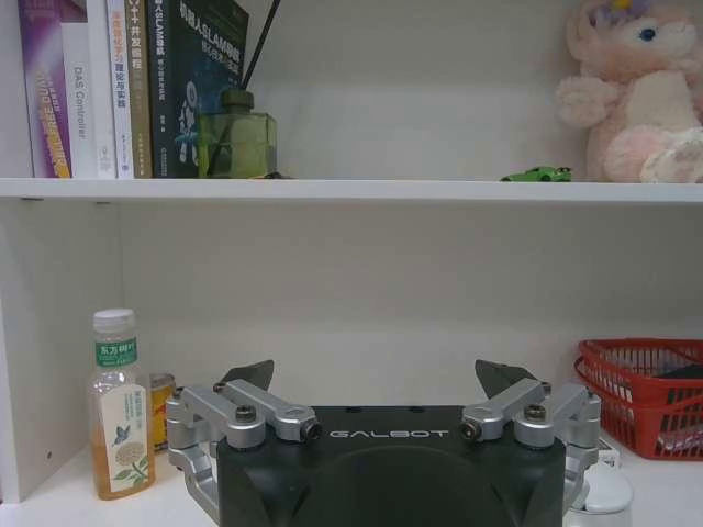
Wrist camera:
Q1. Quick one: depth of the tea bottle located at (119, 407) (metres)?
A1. 0.463

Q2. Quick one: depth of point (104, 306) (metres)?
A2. 0.631

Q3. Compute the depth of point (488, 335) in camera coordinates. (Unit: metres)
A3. 0.700

